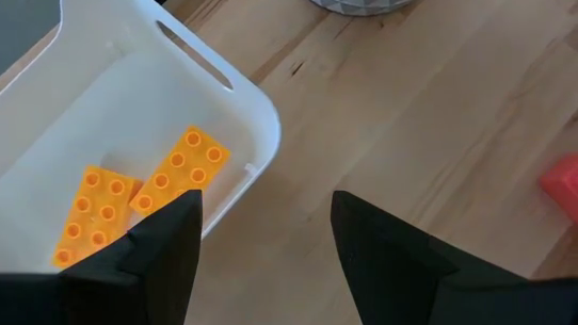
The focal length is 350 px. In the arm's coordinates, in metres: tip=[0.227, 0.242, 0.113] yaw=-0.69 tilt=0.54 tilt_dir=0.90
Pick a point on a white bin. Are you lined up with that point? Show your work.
White bin: at (100, 106)
Spot straight below the gripper: (259, 211)
Gap right in the picture ≈ -0.110 m
Gap up in the picture ≈ 0.073 m
Picture right, in the arm's axes = (cos(yaw), sin(yaw)) = (cos(-0.69), sin(-0.69)) = (0.771, -0.637)
Picture up, in the arm's axes = (-sin(yaw), cos(yaw)) = (0.637, 0.771)
Move = gap right × picture right + gap up × picture up = -0.110 × (0.771, -0.637) + 0.073 × (0.637, 0.771) = (-0.038, 0.126) m
Goal = tip + move = (0.227, 0.242) + (-0.038, 0.126) = (0.189, 0.368) m
Length of the move = √((-0.038)² + 0.126²) = 0.132 m
Lined up (within 0.02 m)? 0.132 ≥ 0.02, so no
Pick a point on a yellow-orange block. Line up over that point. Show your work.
Yellow-orange block: at (97, 220)
Spot straight below the gripper: (259, 211)
Gap right in the picture ≈ -0.098 m
Gap up in the picture ≈ -0.005 m
Picture right, in the arm's axes = (cos(yaw), sin(yaw)) = (cos(-0.69), sin(-0.69)) = (0.771, -0.637)
Picture up, in the arm's axes = (-sin(yaw), cos(yaw)) = (0.637, 0.771)
Move = gap right × picture right + gap up × picture up = -0.098 × (0.771, -0.637) + (-0.005) × (0.637, 0.771) = (-0.079, 0.059) m
Goal = tip + move = (0.227, 0.242) + (-0.079, 0.059) = (0.148, 0.301) m
Length of the move = √((-0.079)² + 0.059²) = 0.099 m
Lined up before moving (within 0.02 m)? 0.099 ≥ 0.02, so no
